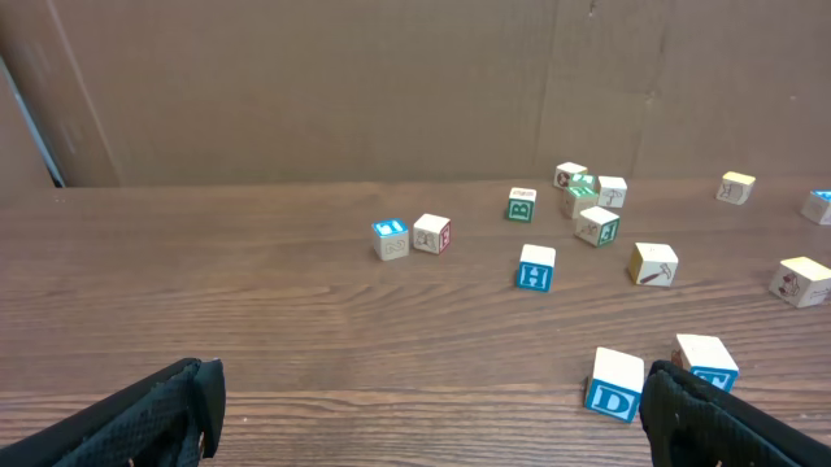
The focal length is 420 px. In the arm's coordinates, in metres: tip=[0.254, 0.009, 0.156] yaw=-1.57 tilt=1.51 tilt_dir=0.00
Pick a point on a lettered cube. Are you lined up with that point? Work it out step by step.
Lettered cube: at (616, 382)
Going straight down, the gripper lands: below the picture
Offset right in the picture ≈ 0.125 m
Offset up in the picture ≈ 0.116 m
Picture right, in the arm's axes = (cos(yaw), sin(yaw)) = (cos(-1.57), sin(-1.57)) = (0.001, -1.000)
Picture up, in the arm's axes = (-sin(yaw), cos(yaw)) = (1.000, 0.001)
Move = offset right · picture right + offset up · picture up = 0.125 · (0.001, -1.000) + 0.116 · (1.000, 0.001) = (0.116, -0.125) m
New position = tip + move = (0.254, 0.009) + (0.116, -0.125) = (0.370, -0.116) m
Distance to move = √(0.116² + (-0.125)²) = 0.171 m
Lined up (within 0.02 m)? 0.171 ≥ 0.02, so no
